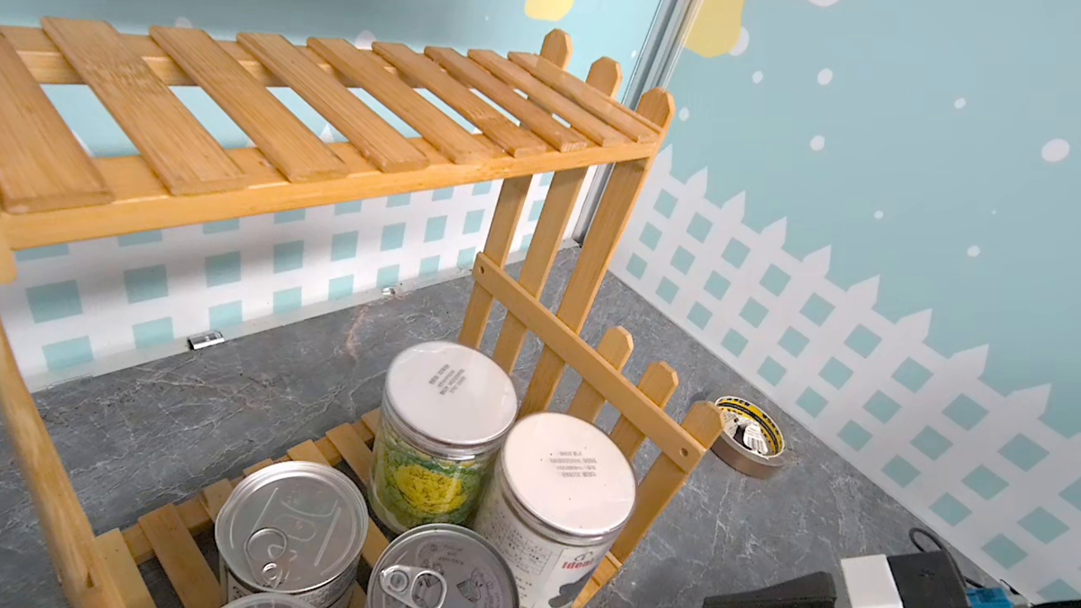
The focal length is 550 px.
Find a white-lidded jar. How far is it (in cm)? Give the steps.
Location: (449, 401)
Opposite edges: (379, 430), (496, 450)
Size in pixels = √((496 - 379)² + (450 - 430)²) = 119 px
Physical size ≈ 7.2 cm
Distance = focal length · physical size / size in pixels = 550 · 7.2 / 119 = 33.3 cm
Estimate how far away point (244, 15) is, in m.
0.389
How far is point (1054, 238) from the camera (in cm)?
51.7
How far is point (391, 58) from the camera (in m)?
0.252
